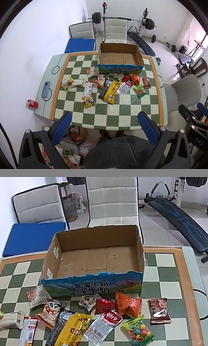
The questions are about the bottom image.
<question>How far apart are the yellow pack near [69, 336] and the spot at [77, 267] in real space, point to point in cm? A rough figure will do.</question>
<answer>30</answer>
<question>Tell me the distance from the camera to the box near [96, 258]. (in cm) A rough figure will do.</question>
<answer>75</answer>
<question>What distance separates the spot at [160, 325] from the box near [96, 258] in cm? A rough figure will do.</question>
<answer>37</answer>
<question>The yellow pack near [69, 336] is how far from the camera in cm? A rough figure will do.</question>
<answer>49</answer>
<question>distance camera the spot at [160, 325]
(in cm) A rough figure will do.</question>
<answer>52</answer>
<question>Need depth of the spot at [160, 223] from the camera. (in cm) A rough figure will do.</question>
<answer>212</answer>
